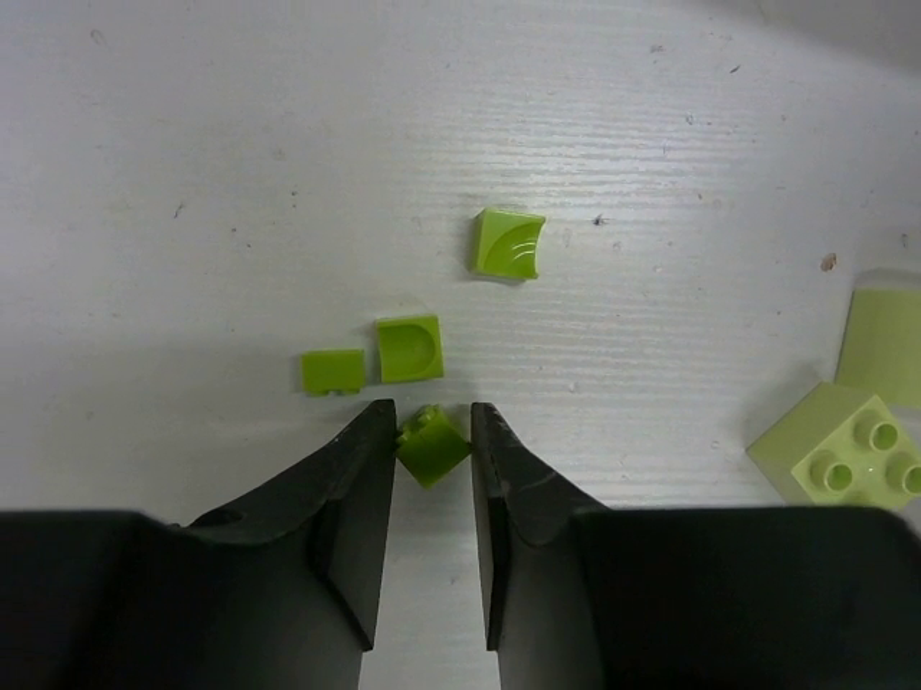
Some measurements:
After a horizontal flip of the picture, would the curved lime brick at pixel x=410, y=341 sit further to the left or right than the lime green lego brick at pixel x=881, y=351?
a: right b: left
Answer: a: right
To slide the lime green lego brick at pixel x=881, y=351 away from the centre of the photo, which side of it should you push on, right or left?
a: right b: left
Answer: b: left
